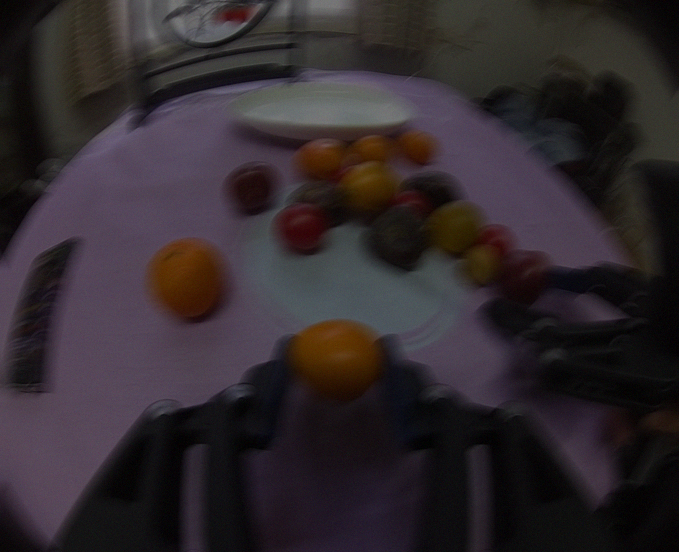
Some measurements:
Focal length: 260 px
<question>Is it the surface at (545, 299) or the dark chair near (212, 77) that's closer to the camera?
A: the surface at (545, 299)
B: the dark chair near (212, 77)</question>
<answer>A</answer>
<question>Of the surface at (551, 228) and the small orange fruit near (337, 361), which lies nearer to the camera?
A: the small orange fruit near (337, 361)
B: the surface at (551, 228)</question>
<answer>A</answer>
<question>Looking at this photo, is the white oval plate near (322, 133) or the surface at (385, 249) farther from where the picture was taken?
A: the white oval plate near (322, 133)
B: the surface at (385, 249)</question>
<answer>A</answer>
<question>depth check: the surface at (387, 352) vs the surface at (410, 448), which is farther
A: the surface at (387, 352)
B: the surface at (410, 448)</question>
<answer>A</answer>
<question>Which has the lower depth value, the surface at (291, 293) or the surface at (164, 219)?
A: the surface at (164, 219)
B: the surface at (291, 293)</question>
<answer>B</answer>
